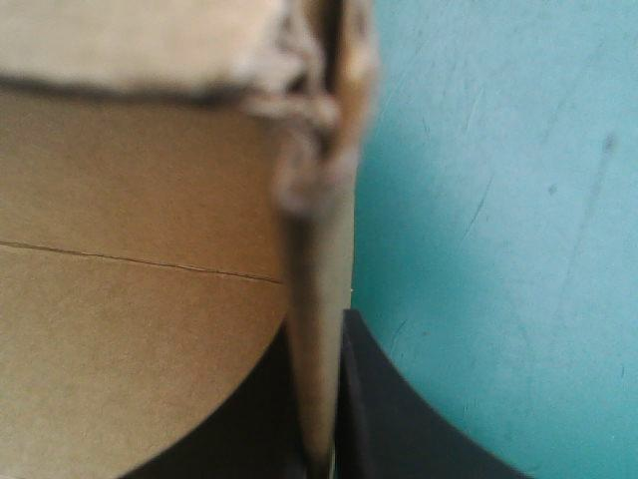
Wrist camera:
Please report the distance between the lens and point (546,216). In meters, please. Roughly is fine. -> Close to 0.27 m.
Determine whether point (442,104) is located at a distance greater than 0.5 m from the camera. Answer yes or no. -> no
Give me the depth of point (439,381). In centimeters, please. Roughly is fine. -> I'd say 28 cm.
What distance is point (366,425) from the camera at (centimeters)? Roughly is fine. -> That's 7 cm.
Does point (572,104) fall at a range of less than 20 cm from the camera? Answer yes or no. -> no
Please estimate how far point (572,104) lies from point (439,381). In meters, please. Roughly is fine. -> roughly 0.17 m
